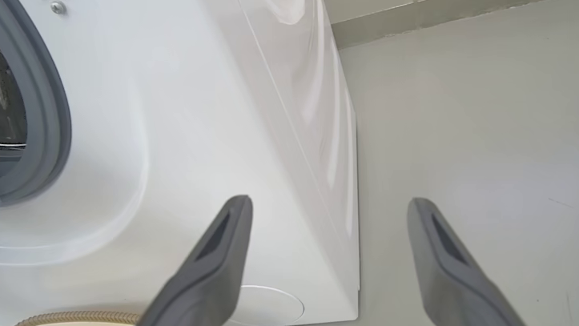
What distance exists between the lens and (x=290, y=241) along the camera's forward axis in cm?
36.1

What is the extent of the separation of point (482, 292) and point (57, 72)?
304mm

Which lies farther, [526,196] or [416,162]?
[416,162]

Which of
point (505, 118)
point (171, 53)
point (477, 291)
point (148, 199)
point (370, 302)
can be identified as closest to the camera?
point (477, 291)

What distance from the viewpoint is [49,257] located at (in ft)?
1.42

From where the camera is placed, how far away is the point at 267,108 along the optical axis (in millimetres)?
288

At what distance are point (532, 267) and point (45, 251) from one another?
542mm

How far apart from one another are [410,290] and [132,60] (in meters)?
0.41

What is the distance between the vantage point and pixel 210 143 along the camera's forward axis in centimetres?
29.0

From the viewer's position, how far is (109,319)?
45.7 centimetres

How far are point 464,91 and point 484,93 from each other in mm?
35

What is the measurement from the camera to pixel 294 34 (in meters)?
0.38

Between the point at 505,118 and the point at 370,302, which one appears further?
the point at 505,118

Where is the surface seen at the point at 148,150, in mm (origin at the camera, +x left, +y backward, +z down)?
(105, -303, -9)

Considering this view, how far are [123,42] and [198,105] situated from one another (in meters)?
0.06

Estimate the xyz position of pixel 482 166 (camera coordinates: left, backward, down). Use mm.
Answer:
(-291, -580, 6)

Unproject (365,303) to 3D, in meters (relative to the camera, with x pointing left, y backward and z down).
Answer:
(-0.095, -0.496, 0.175)

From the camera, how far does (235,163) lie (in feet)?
0.99

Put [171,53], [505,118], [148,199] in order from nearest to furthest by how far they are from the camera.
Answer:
[171,53], [148,199], [505,118]

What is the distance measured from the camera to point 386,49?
92.4cm

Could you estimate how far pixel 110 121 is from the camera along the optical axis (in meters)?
0.31

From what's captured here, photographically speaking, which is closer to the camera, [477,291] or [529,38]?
[477,291]

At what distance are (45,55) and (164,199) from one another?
0.14 meters
